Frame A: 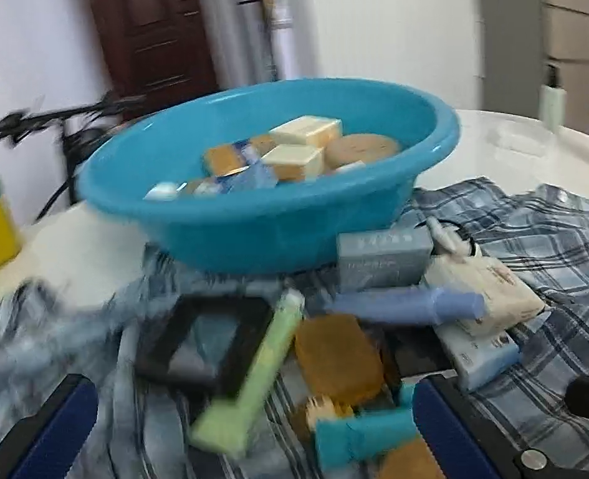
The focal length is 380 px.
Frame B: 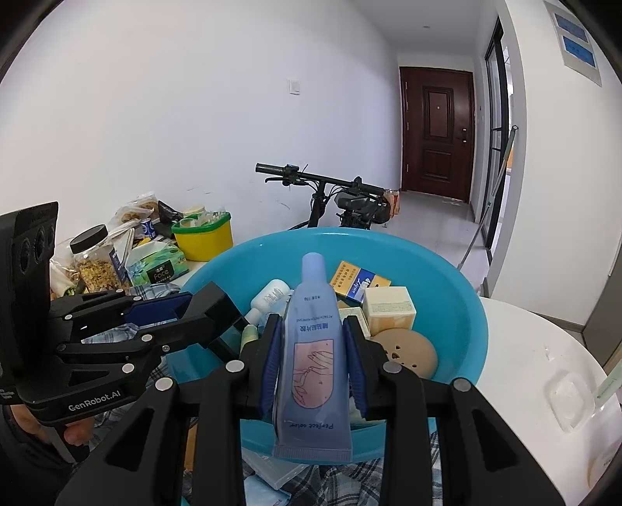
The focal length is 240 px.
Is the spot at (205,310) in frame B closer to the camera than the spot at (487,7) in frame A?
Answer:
Yes.
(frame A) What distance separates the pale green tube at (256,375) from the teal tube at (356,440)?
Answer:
Roughly 7.2 centimetres.
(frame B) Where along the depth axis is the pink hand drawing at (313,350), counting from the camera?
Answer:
Roughly 10.4 centimetres.
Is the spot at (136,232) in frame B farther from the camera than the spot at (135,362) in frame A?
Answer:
Yes.
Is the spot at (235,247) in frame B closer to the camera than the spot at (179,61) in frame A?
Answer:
Yes.
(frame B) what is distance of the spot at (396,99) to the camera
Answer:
Roughly 272.4 centimetres.
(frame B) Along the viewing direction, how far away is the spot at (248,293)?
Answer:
Roughly 34.8 centimetres.
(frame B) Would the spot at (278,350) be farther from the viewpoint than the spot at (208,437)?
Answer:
Yes.
